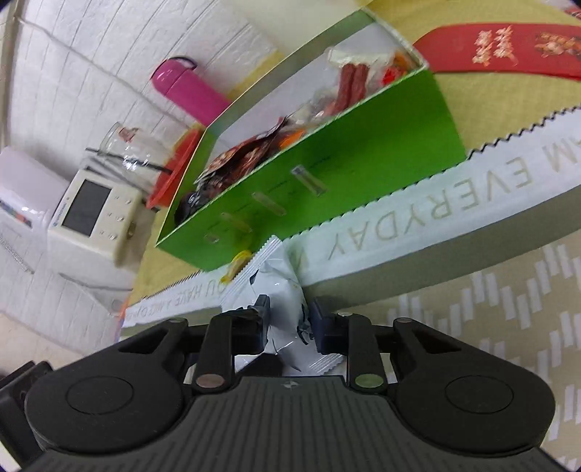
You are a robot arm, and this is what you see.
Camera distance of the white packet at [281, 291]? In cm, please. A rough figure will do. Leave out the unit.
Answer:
14
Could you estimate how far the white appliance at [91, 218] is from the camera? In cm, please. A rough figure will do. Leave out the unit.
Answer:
55
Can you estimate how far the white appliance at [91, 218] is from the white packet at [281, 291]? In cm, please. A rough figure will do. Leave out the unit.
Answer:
66
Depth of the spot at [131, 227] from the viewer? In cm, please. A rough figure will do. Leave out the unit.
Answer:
64
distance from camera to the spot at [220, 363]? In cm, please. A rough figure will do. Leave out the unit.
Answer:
6
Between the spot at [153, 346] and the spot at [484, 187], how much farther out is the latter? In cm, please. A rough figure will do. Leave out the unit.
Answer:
5
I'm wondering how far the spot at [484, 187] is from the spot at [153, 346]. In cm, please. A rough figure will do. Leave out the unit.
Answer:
17
